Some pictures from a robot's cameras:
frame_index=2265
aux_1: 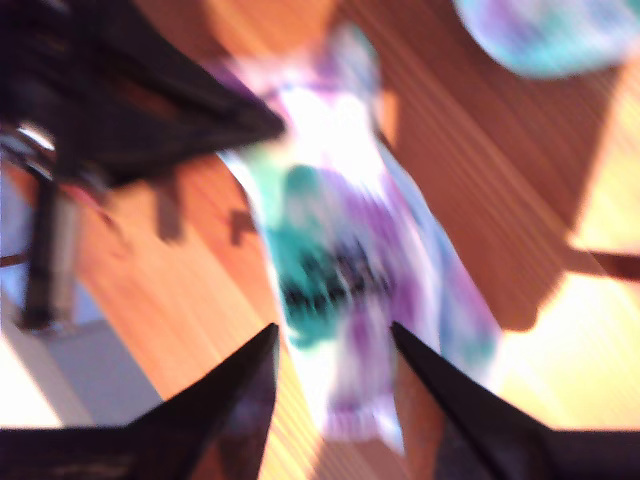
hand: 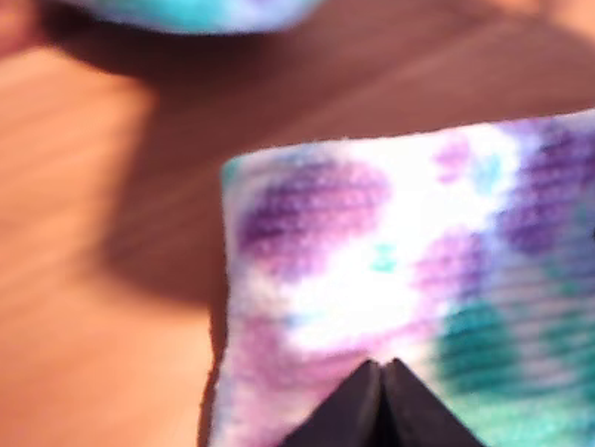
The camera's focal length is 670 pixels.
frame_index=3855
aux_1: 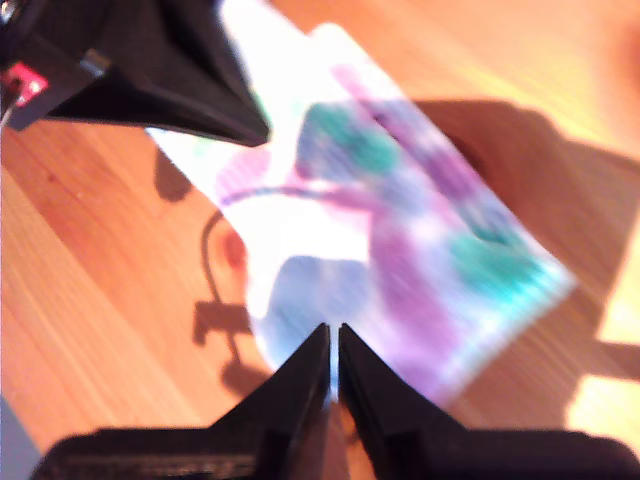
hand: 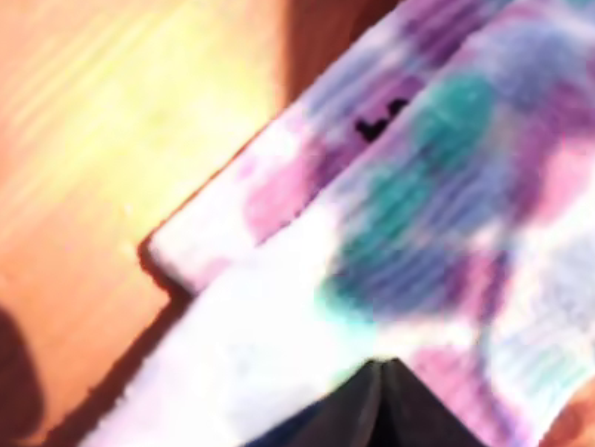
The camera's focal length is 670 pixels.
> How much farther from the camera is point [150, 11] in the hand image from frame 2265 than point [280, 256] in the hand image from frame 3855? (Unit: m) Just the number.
0.025
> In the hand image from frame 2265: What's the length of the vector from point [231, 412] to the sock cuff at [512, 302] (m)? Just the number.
0.059
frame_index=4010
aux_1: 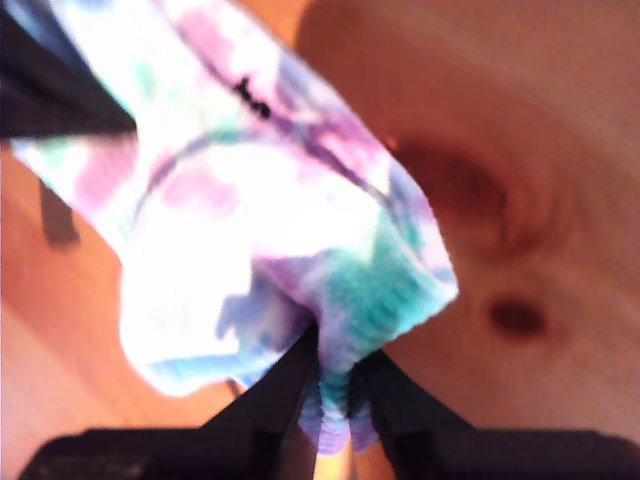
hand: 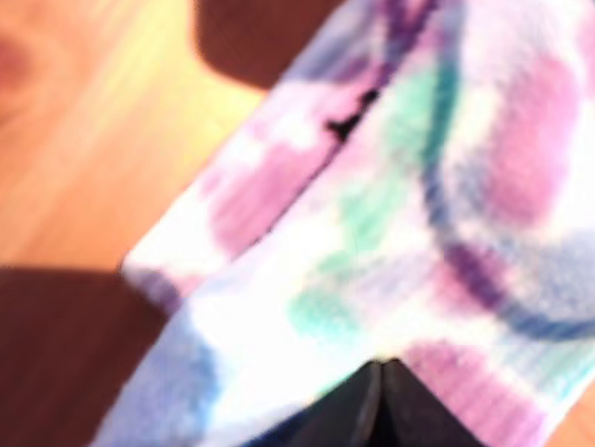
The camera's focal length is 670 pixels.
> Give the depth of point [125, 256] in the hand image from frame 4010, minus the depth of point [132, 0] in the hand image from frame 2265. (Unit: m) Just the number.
-0.023
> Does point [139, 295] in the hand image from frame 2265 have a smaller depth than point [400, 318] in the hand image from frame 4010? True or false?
false
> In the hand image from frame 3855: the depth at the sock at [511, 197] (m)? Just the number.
0.138
